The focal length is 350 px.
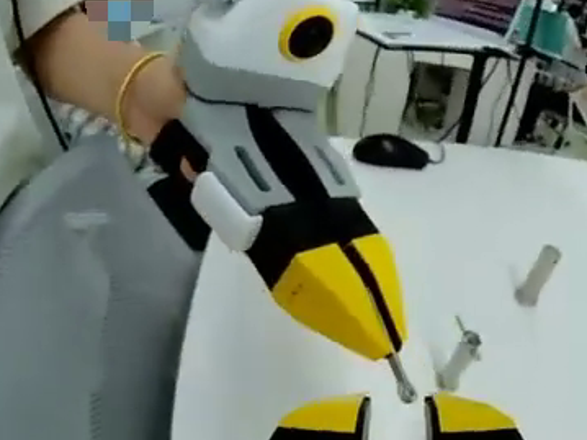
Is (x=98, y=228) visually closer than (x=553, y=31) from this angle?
Yes

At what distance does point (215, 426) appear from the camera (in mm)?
209

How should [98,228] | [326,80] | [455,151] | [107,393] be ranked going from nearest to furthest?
[326,80]
[107,393]
[98,228]
[455,151]

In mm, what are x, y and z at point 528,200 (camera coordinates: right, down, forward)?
(327, -33, 408)

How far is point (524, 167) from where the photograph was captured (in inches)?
19.24

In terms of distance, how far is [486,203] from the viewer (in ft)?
1.319

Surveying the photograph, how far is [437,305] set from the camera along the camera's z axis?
0.280 metres

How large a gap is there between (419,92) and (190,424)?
99.84 inches

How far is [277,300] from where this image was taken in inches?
5.01

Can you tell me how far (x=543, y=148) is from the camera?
1959 millimetres

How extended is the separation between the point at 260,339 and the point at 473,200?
32.1 centimetres

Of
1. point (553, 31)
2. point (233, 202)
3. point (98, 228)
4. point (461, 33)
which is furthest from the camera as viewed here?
point (553, 31)

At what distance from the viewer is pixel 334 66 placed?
0.160 metres

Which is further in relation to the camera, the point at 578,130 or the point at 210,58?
the point at 578,130

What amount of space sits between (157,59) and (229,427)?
0.233 metres

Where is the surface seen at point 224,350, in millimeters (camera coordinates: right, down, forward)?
(-58, 100, 258)

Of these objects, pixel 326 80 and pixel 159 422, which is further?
pixel 159 422

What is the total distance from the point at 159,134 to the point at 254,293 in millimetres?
175

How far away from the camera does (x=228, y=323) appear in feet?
0.917

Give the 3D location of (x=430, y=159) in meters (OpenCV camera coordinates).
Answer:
(0.206, -0.095, 0.495)

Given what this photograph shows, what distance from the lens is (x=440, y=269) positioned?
1.034 ft

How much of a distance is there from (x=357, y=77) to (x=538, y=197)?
1768 mm

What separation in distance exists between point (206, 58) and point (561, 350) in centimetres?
33.6
